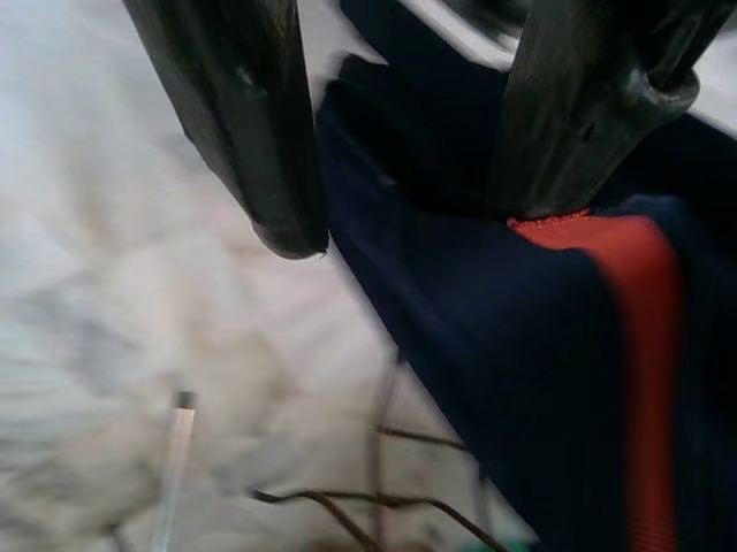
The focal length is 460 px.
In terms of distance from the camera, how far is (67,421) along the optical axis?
0.863m

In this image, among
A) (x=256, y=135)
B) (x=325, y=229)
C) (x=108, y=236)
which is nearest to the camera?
(x=256, y=135)

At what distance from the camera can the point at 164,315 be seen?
82.1 centimetres

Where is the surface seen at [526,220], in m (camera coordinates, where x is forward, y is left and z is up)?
(0.084, -0.029, 0.012)

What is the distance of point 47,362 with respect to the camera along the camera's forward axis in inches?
31.58

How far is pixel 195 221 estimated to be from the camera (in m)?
0.765

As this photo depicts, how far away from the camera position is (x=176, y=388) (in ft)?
2.962

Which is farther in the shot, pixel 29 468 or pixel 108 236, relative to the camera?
pixel 29 468

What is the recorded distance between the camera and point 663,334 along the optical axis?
0.070m

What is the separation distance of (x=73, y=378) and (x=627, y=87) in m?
0.976

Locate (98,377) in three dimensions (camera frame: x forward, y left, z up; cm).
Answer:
(84.0, 49.8, -17.2)

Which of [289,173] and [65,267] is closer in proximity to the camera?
[289,173]

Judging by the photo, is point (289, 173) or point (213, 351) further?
point (213, 351)

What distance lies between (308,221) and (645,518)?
76 mm

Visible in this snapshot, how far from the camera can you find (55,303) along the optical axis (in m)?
0.768

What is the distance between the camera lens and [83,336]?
0.800 metres

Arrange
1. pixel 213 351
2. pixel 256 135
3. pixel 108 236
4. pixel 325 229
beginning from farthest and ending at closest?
1. pixel 213 351
2. pixel 108 236
3. pixel 325 229
4. pixel 256 135

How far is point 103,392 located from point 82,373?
2.21 inches

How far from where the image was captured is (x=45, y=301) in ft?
2.505

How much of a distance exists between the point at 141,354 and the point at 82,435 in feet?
0.724

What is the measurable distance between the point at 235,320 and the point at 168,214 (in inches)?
9.01

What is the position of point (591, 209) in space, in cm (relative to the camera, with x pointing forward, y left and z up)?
(7.8, -3.8, 1.3)

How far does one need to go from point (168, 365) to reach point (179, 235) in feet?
0.867
